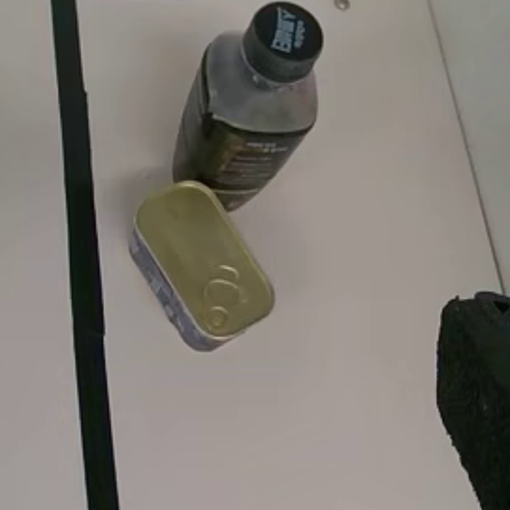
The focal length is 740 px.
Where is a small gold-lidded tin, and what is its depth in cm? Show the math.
Location: (198, 268)
Opposite edges: (153, 194), (238, 331)
Size in pixels = √((238 - 153)² + (331 - 194)²) = 161 px
Physical size ≈ 9.9 cm
Distance = focal length · physical size / size in pixels = 740 · 9.9 / 161 = 45.5 cm
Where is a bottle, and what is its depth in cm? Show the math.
Location: (253, 98)
Opposite edges: (195, 83), (312, 125)
Size in pixels = √((312 - 195)² + (125 - 83)²) = 124 px
Physical size ≈ 7.1 cm
Distance = focal length · physical size / size in pixels = 740 · 7.1 / 124 = 42.4 cm
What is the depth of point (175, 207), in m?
0.46
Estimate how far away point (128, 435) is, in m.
0.45
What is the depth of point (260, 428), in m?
0.47
